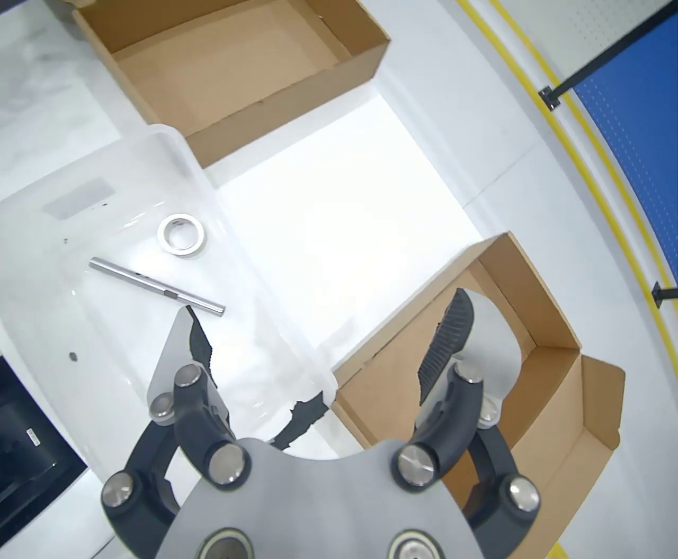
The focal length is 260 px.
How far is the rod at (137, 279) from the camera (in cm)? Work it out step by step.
Physical span ≈ 15.4 cm
Endpoints: (90, 261), (223, 312)
Span in pixels = √((223 − 90)² + (312 − 261)²) = 142 px
Distance = focal length × physical span / span in pixels = 260 × 15.4 / 142 = 28.2 cm
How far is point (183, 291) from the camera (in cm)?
29.3
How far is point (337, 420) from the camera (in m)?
0.32
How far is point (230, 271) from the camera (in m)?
0.31
